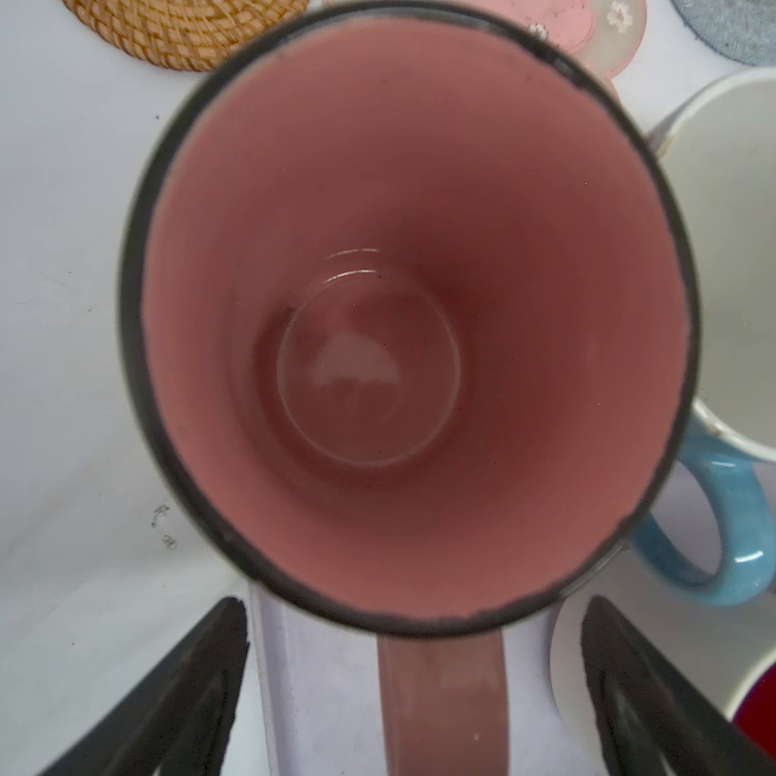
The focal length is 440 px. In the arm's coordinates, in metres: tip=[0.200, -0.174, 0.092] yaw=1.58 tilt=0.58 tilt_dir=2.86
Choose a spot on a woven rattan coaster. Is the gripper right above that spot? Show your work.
Woven rattan coaster: at (177, 33)
Spot straight below the gripper: (371, 531)
Offset right in the image ≈ -0.077 m
Offset up in the image ≈ 0.183 m
Image right, in the arm's axes = (cos(yaw), sin(yaw)) = (cos(1.58), sin(1.58)) = (-0.009, 1.000)
Image up, in the arm's axes = (-sin(yaw), cos(yaw)) = (-1.000, -0.009)
Move = offset right × image right + offset up × image up = -0.077 × (-0.009, 1.000) + 0.183 × (-1.000, -0.009) = (-0.182, -0.079) m
Goal = tip + move = (0.200, -0.174) + (-0.182, -0.079) = (0.018, -0.253) m
Distance to move = √((-0.182)² + (-0.079)²) = 0.198 m
Lined up (within 0.02 m)? 0.198 ≥ 0.02, so no
